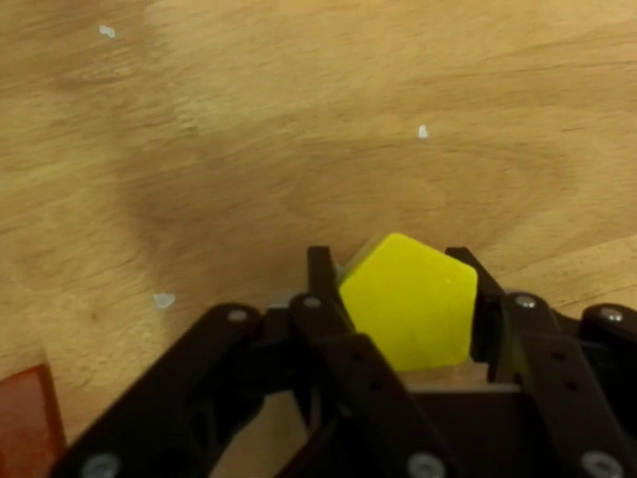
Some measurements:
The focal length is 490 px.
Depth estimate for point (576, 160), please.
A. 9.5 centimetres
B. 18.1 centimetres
B. 18.1 centimetres
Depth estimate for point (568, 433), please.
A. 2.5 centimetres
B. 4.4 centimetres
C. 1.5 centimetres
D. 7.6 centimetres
D. 7.6 centimetres
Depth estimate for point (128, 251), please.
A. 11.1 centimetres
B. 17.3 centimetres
B. 17.3 centimetres
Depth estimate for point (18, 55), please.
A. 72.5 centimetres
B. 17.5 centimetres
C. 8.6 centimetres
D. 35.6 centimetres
B. 17.5 centimetres
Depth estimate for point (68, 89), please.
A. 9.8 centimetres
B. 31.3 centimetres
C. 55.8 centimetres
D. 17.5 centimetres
D. 17.5 centimetres
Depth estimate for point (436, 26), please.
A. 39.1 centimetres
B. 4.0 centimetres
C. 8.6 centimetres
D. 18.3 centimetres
D. 18.3 centimetres
